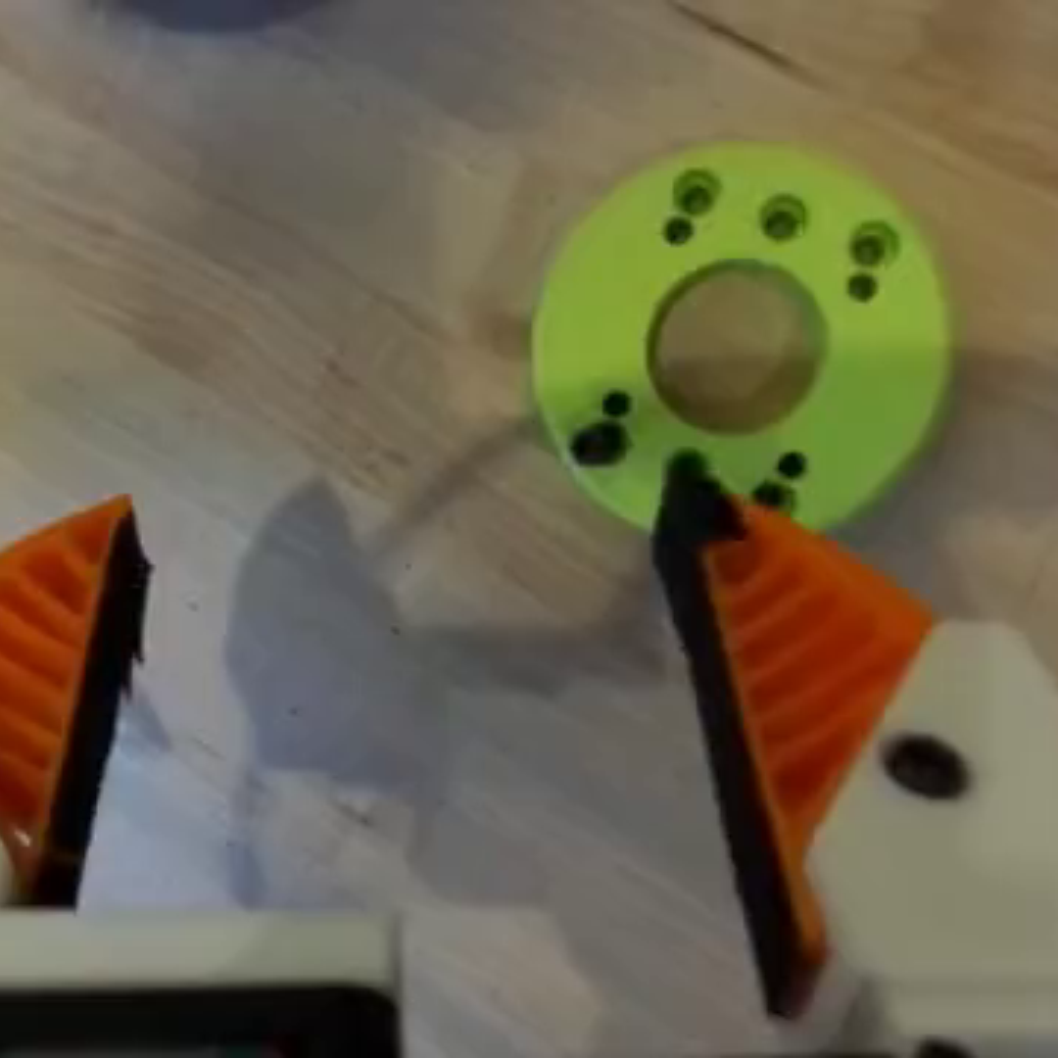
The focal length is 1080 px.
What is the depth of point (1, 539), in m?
0.31
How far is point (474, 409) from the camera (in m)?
0.28
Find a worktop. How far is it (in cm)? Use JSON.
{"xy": [307, 383], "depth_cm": 28.7}
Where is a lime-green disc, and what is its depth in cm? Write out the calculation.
Location: (742, 333)
Edge pixels: (533, 336), (947, 336)
Apparent size = 947 - 533 = 414 px
Real size ~ 9.0 cm
Depth = focal length * real size / apparent size = 1080 * 9.0 / 414 = 23.5 cm
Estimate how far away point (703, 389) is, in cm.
25.9
